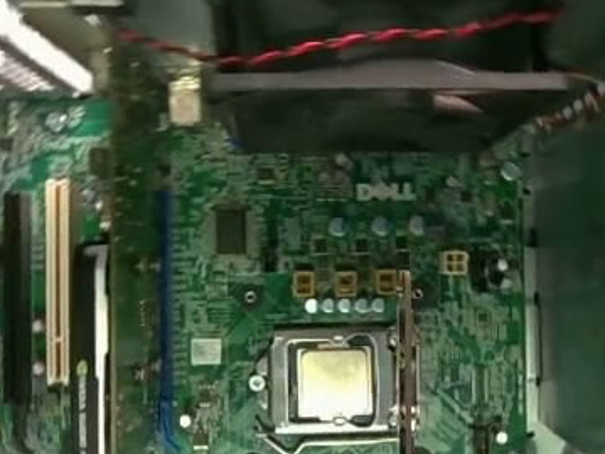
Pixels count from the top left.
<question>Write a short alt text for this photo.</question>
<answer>A green Dell circuit board with a processor in its socket, seen from above inside a computer case.</answer>
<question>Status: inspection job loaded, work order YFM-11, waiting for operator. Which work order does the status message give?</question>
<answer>The work order is YFM-11.</answer>
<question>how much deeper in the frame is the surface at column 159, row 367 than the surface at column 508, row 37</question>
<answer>Depth difference is 11.9 centimeters.</answer>
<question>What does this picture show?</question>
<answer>It shows the inside of a computer, with a green board, a metal-topped chip, expansion slots on the left and a twisted red wire across the top.</answer>
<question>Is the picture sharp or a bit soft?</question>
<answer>The picture is a bit soft, and fine details on the board are blurred.</answer>
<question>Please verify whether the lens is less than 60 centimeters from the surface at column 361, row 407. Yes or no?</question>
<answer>Yes.</answer>
